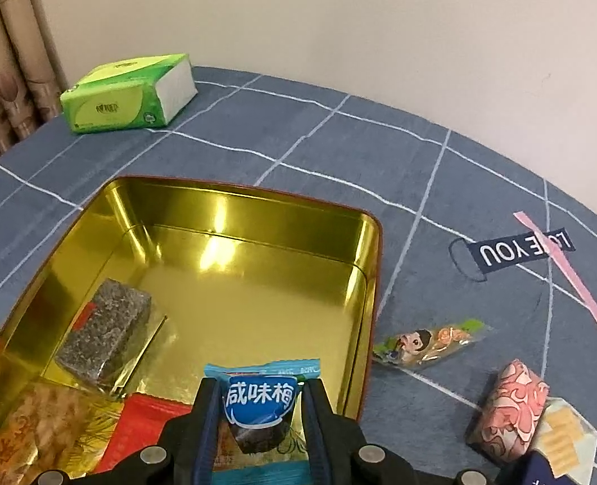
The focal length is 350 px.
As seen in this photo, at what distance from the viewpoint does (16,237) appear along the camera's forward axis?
0.765 feet

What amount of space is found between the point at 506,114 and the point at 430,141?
0.101 meters

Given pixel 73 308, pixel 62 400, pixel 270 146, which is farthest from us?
pixel 270 146

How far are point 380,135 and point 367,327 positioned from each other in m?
0.247

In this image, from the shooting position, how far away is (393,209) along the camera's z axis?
0.262 metres

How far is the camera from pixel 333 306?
201mm

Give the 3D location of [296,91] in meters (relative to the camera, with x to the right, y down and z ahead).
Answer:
(0.002, -0.188, 0.400)

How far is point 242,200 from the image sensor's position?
0.204m

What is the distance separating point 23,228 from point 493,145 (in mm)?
488

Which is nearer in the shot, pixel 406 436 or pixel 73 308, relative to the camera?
pixel 406 436

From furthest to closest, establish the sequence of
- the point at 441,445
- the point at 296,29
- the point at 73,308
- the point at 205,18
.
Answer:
the point at 205,18 → the point at 296,29 → the point at 73,308 → the point at 441,445

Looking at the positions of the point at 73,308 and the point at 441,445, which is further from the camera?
the point at 73,308

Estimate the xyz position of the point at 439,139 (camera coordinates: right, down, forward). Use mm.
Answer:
(152, -115, 343)

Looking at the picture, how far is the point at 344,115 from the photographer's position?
36.1 cm

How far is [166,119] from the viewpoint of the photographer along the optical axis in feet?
1.100

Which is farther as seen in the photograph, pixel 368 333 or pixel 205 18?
pixel 205 18

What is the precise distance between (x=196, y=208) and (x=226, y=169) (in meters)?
0.082

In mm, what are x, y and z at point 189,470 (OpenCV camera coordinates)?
(-24, 51, 63)

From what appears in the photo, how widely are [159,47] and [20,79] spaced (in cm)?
43.8

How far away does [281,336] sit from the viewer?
0.612 feet

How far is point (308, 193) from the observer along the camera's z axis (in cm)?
26.8

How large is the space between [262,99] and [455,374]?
1.119 ft

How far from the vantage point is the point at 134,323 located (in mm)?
161
